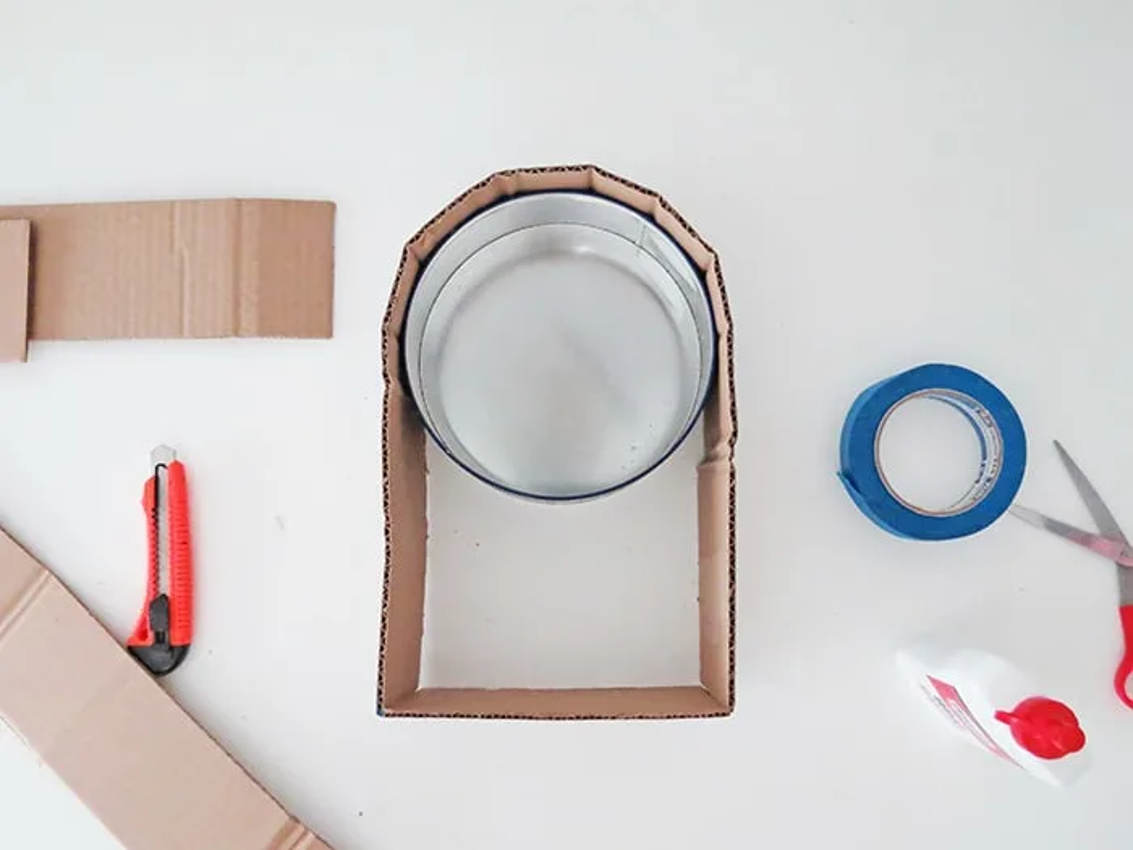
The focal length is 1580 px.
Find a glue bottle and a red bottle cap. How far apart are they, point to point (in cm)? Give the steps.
Glue bottle: at (999, 709), depth: about 91.3 cm
Red bottle cap: at (1044, 727), depth: about 88.8 cm
Gap in the image plane: about 1.9 cm
Depth gap = 91.3 - 88.8 = 2.5 cm
Straight-line distance = sqrt(gap in the image plane^2 + depth gap^2) = sqrt(1.9^2 + 2.5^2) = 3.1 cm
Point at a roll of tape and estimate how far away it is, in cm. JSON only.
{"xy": [991, 446], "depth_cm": 99.5}
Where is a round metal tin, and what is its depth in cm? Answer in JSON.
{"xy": [559, 347], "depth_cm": 100.9}
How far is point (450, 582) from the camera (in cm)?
101.1
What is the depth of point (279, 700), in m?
1.01
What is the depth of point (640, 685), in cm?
100.6
